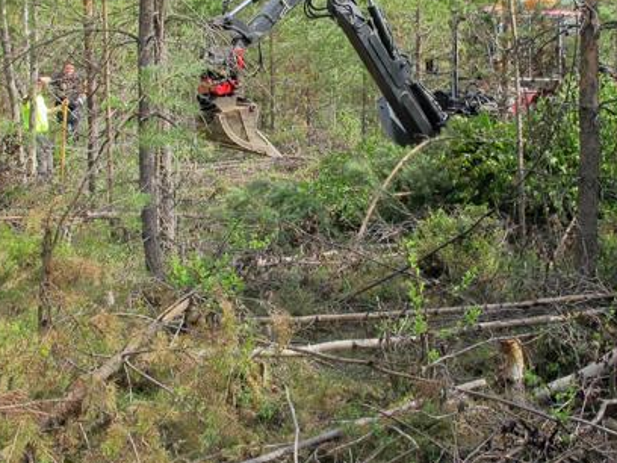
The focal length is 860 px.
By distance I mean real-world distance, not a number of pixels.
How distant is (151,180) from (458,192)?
431cm

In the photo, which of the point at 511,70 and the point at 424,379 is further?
the point at 511,70

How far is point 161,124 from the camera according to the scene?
301 inches

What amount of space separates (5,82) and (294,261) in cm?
713

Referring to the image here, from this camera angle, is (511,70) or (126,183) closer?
(126,183)

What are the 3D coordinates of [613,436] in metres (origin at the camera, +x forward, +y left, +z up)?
(5.45, -1.90, -1.27)

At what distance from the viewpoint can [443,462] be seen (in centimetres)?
542

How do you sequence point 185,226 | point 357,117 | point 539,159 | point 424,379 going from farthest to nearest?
point 357,117
point 185,226
point 539,159
point 424,379

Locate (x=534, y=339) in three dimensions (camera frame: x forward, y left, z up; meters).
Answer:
(6.55, -1.70, -0.81)

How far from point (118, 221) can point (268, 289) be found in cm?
170

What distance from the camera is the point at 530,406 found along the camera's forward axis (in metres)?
5.47

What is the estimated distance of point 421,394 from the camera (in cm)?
573

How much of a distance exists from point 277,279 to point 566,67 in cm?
392

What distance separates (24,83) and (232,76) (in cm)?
714

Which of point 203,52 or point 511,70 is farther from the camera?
point 511,70

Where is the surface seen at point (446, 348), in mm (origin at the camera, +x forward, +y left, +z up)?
(6477, -1031, -869)

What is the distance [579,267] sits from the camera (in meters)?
7.46

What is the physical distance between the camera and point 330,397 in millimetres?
6221

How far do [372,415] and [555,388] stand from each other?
4.04 feet

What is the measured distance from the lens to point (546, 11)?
9.19 metres

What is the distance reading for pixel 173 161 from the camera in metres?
9.80

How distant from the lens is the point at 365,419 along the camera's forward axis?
18.6ft

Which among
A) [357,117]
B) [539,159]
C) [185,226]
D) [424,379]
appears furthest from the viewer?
[357,117]
